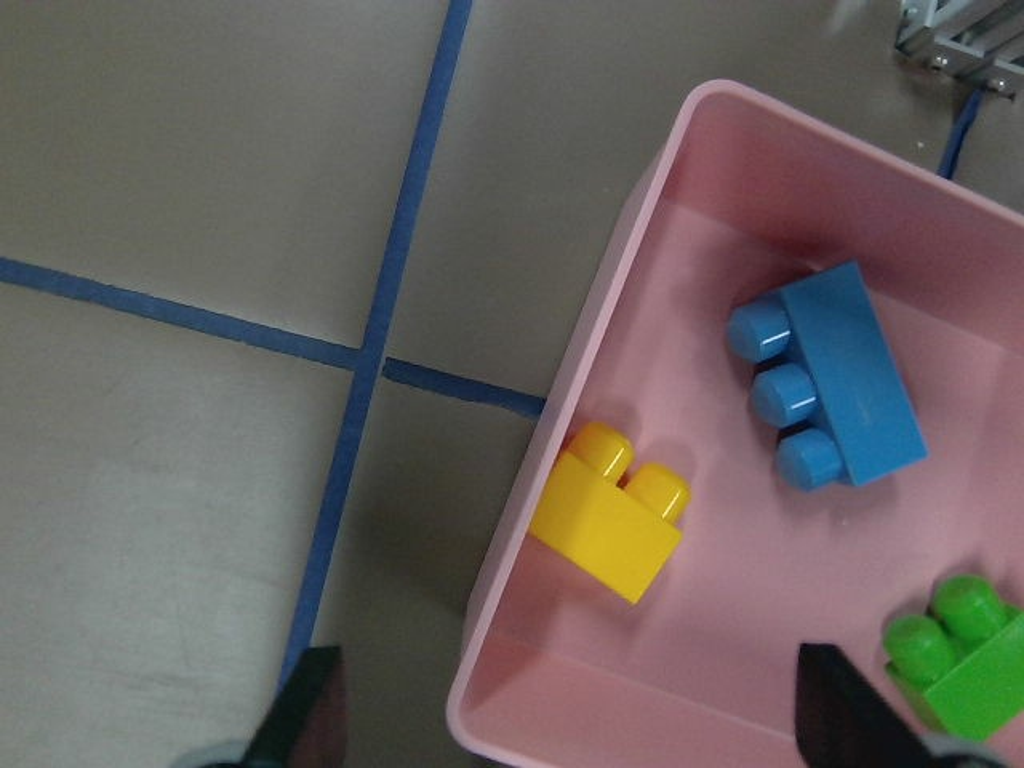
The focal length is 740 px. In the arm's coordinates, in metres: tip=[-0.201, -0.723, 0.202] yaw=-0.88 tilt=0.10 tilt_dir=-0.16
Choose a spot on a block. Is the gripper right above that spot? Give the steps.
Block: at (829, 388)
Where the gripper would land: (514, 499)
Error right in the picture ≈ 0.144 m
Error up in the picture ≈ 0.048 m
Picture right, in the arm's axes = (cos(yaw), sin(yaw)) = (cos(-0.88), sin(-0.88)) = (0.637, -0.771)
Picture up, in the arm's axes = (-sin(yaw), cos(yaw)) = (0.771, 0.637)
Move = error right × picture right + error up × picture up = 0.144 × (0.637, -0.771) + 0.048 × (0.771, 0.637) = (0.129, -0.080) m
Target = tip + move = (-0.201, -0.723) + (0.129, -0.080) = (-0.072, -0.803) m
Length of the move = √(0.129² + (-0.080)²) = 0.152 m
Lined up (within 0.02 m)? 0.152 ≥ 0.02, so no
